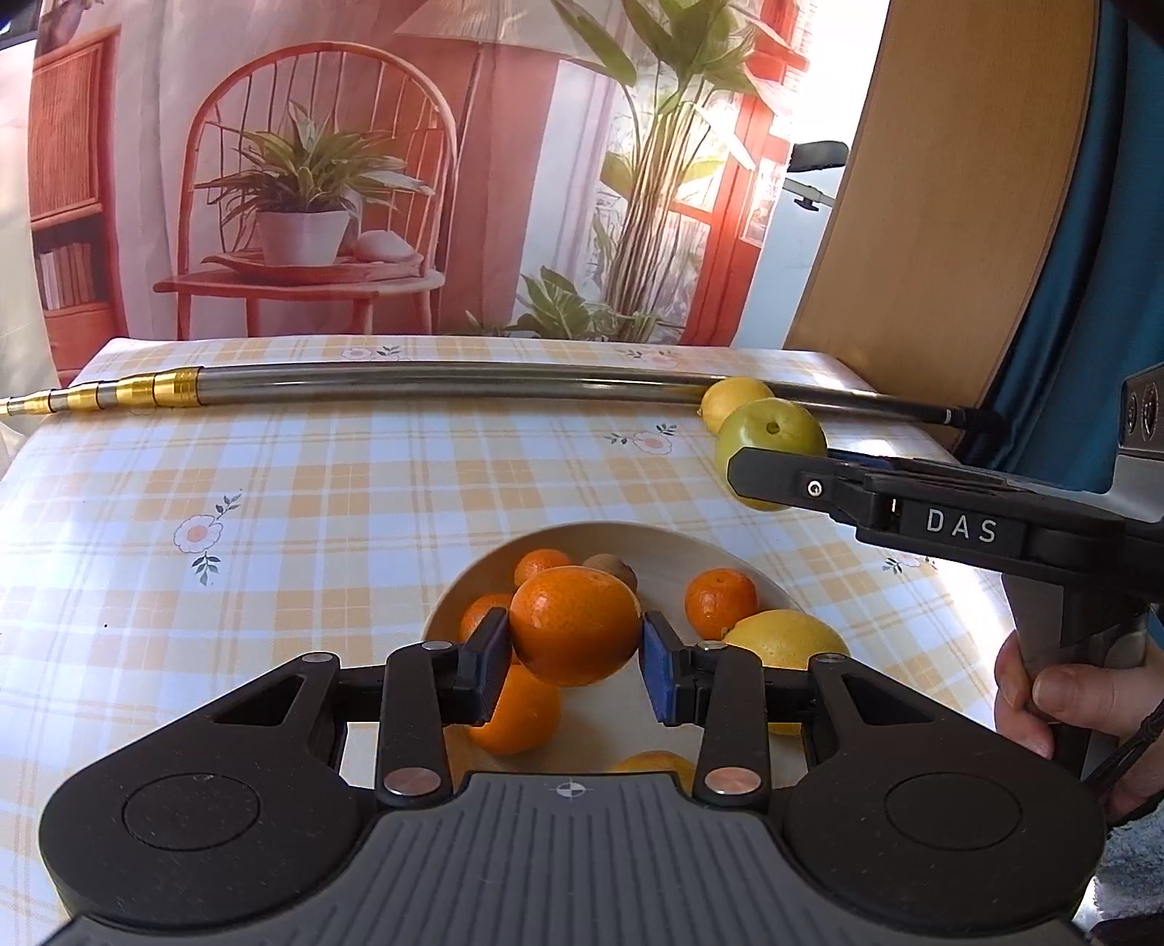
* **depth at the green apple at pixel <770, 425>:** 20.7cm
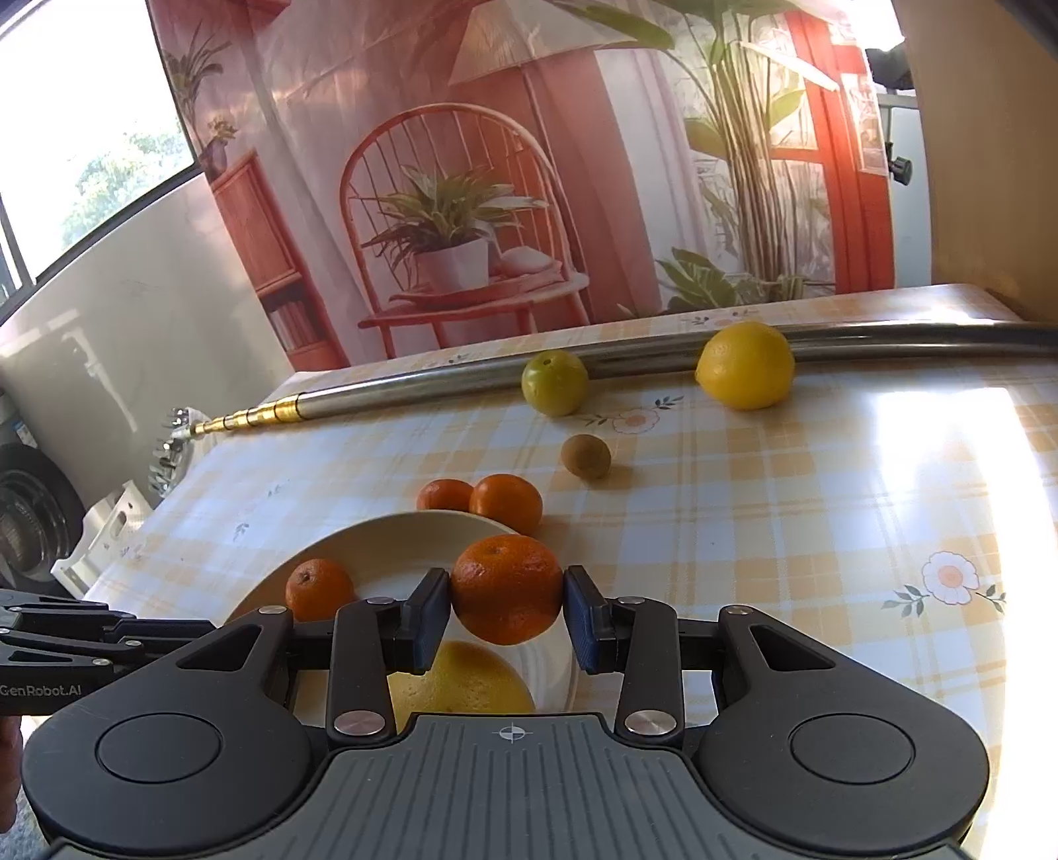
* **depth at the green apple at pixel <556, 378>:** 33.1cm
